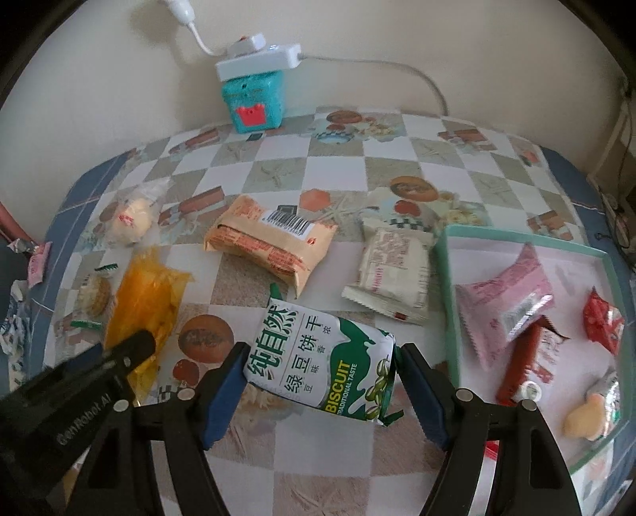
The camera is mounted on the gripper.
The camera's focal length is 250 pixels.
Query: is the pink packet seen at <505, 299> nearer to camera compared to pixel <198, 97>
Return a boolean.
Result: true
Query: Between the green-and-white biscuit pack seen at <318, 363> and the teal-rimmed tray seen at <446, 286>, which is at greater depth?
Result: teal-rimmed tray
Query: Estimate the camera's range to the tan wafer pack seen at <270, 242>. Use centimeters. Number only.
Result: 17
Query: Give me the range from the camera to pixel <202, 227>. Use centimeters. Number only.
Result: 23
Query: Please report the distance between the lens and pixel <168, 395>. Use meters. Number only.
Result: 0.15
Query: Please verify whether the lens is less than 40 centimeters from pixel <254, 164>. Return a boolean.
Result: true
